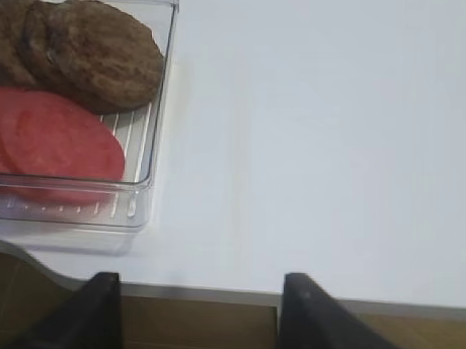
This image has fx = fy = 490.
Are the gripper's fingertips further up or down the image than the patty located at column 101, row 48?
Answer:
Down
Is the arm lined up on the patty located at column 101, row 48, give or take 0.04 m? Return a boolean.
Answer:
False
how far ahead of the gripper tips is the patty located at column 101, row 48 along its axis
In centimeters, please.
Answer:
26.9
